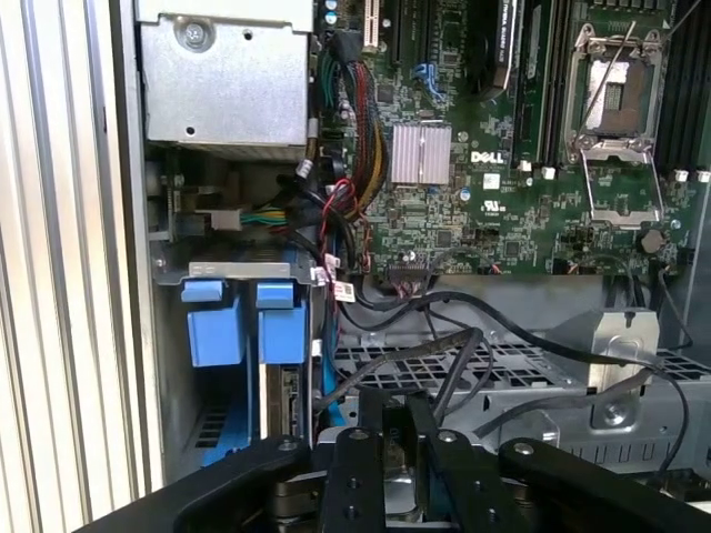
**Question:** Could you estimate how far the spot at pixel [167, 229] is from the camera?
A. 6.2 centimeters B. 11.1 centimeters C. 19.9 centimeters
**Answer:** C. 19.9 centimeters

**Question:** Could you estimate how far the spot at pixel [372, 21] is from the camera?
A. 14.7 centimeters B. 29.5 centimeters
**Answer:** B. 29.5 centimeters

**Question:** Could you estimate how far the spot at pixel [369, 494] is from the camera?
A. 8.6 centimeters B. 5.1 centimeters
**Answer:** A. 8.6 centimeters

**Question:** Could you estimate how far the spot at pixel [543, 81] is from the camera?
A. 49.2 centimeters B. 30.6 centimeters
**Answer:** B. 30.6 centimeters

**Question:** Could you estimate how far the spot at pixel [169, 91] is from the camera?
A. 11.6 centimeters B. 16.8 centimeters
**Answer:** B. 16.8 centimeters

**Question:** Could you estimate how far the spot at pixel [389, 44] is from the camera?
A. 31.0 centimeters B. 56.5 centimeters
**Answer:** A. 31.0 centimeters

